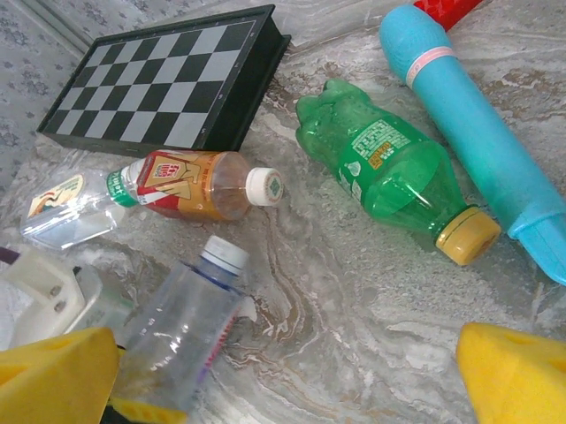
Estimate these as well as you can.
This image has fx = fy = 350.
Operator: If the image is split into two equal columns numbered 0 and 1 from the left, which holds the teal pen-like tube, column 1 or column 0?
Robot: column 1
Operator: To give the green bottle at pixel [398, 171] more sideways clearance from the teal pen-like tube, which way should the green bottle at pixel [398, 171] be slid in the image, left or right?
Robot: left
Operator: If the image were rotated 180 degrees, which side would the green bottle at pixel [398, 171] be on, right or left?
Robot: left
